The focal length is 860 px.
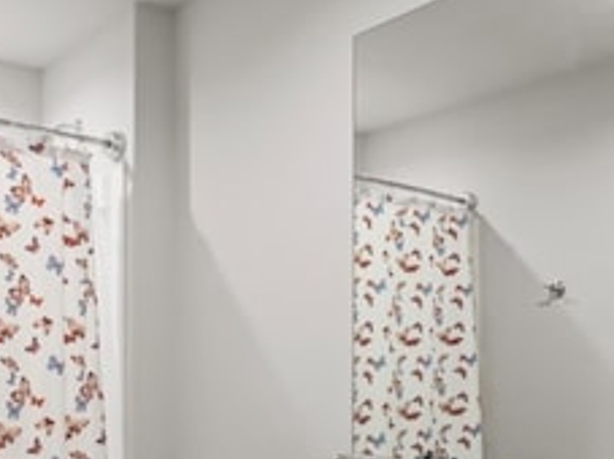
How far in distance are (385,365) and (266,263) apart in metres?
0.57

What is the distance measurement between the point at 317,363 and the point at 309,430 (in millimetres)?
184

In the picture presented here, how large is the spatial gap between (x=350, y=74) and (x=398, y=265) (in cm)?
52

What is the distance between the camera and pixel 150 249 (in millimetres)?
2896

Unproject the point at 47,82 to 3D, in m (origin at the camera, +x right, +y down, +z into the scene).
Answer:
(-1.06, -0.58, 3.61)

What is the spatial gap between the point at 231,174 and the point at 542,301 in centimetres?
121

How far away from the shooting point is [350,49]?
226 centimetres

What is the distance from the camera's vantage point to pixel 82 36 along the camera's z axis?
10.7 feet

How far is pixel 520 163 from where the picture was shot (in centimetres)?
181

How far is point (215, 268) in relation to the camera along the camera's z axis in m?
2.71

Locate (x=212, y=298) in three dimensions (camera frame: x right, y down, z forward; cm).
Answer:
(-30, 22, 272)

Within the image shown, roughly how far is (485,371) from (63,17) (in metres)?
2.04

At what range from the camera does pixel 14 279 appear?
8.95ft

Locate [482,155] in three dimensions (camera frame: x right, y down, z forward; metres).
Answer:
(0.38, -0.15, 1.88)

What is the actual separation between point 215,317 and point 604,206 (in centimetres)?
139

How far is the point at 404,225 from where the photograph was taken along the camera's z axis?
2.05m

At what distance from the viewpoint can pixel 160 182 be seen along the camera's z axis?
2939 millimetres

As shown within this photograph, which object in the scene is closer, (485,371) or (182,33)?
(485,371)

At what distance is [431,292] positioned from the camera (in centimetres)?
199

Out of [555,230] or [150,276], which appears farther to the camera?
[150,276]
